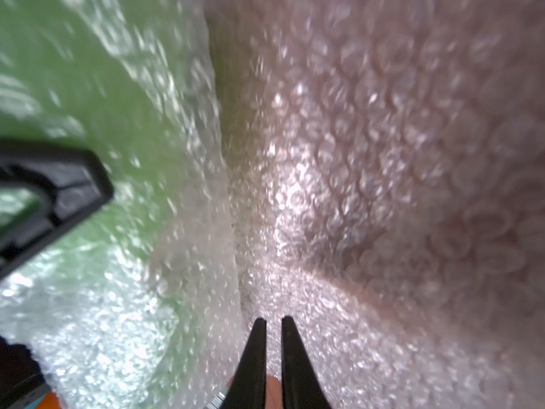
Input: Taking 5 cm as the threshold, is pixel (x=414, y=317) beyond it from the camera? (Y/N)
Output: Y
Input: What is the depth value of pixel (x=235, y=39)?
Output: 7.7 cm
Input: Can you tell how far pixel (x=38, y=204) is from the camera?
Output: 6.2 cm
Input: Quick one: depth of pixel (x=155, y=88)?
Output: 6.7 cm
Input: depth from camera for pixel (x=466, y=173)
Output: 6.2 cm
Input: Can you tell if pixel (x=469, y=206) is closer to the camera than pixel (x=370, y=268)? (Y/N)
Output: Y
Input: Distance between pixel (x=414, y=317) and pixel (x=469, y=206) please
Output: 4.8 cm
